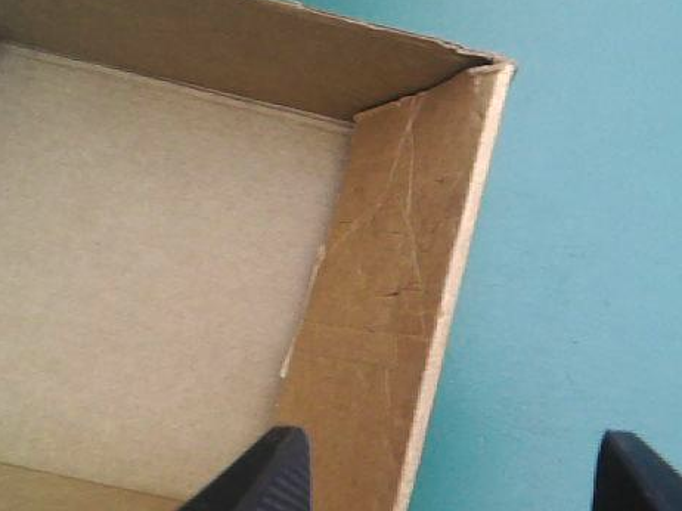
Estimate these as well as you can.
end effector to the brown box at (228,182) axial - 21.2 cm
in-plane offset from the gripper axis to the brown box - left 9.7 cm, then up 0.4 cm
